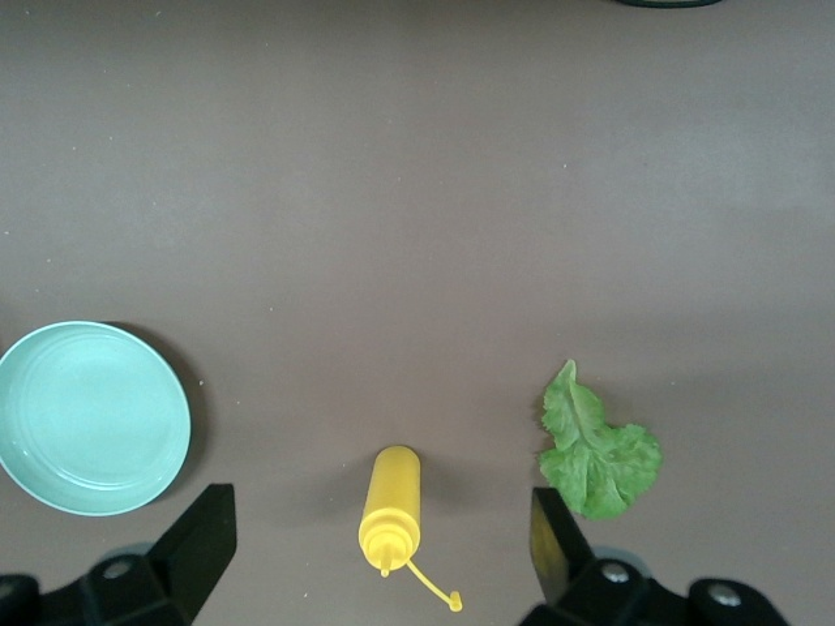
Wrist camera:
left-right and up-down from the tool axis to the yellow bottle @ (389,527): Left by 11 mm / down by 123 mm.
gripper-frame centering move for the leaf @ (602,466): Right by 199 mm / down by 134 mm.
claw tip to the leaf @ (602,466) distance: 410 mm.
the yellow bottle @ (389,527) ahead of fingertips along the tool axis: 199 mm.
